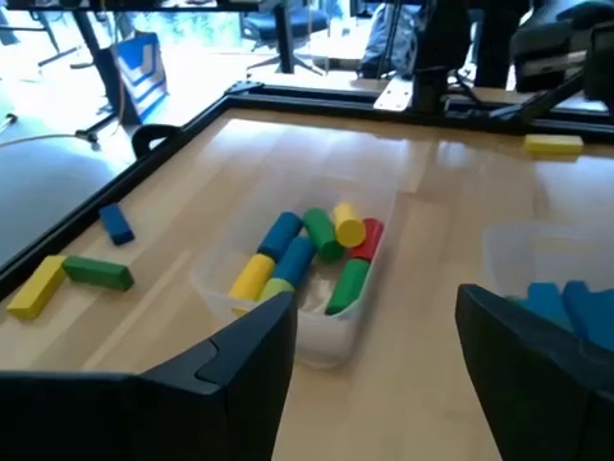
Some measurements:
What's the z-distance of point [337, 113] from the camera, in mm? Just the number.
721

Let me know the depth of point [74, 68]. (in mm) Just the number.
3627

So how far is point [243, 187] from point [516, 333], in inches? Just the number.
20.7

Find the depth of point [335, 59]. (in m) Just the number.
3.156

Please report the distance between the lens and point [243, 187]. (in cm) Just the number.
58.0

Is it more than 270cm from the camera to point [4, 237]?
No.

